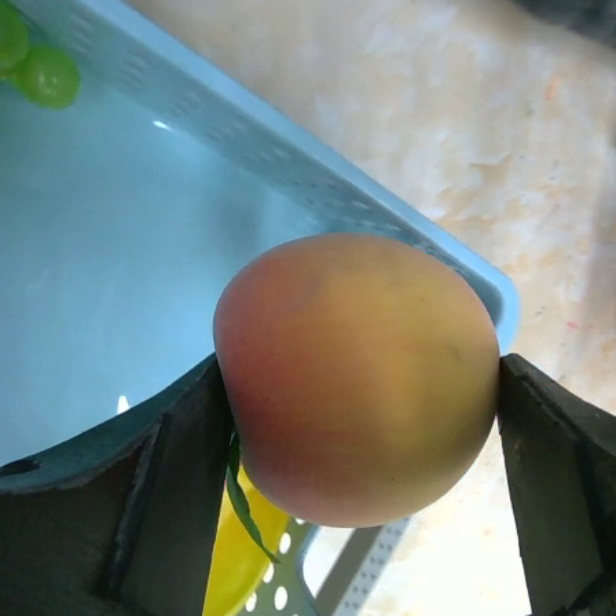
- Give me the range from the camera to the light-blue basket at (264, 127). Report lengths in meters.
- 0.140 m
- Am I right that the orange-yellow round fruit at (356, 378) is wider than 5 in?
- no
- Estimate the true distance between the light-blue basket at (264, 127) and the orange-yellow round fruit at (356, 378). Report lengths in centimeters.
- 7.2 cm
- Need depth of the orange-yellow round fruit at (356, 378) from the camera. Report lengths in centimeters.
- 11.0 cm
